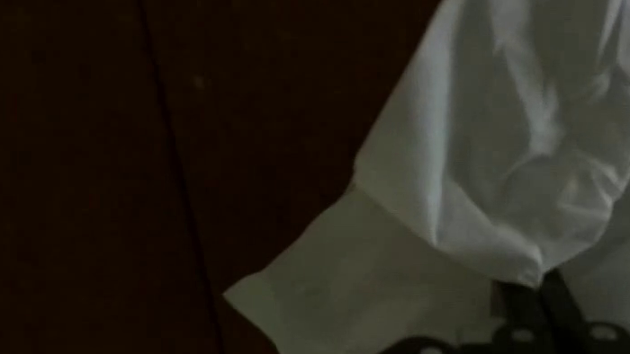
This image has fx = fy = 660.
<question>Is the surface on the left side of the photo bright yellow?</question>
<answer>No, it's dark brown.</answer>
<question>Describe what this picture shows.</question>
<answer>A dim close-up shows a crumpled, folded sheet of white material lying on a dark brown surface, with part of a dark gripper at the bottom edge.</answer>
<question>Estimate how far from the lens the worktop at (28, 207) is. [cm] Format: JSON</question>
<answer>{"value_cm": 23.0}</answer>
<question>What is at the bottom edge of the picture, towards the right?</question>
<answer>It's part of a dark gripper.</answer>
